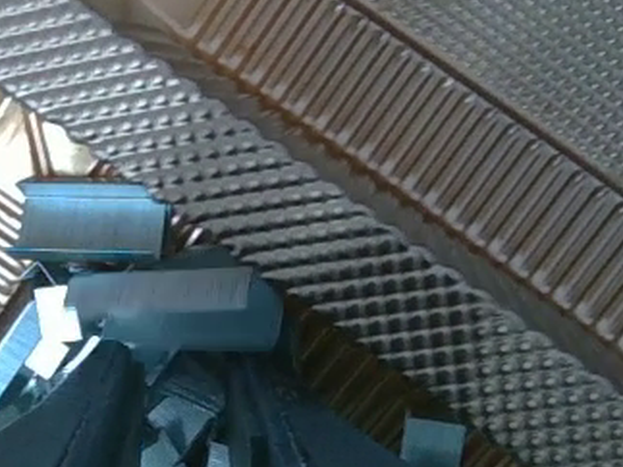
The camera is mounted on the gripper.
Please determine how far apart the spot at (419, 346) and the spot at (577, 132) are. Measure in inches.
2.4 in or so.
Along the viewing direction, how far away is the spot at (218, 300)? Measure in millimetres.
Looks like 131 mm.
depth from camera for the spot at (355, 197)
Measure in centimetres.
That's 11.1 cm.
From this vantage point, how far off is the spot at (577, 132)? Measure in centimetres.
Depth: 15.1 cm.
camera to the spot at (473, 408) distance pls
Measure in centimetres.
Approximately 11.2 cm.
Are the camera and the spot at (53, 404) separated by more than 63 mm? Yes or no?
Yes
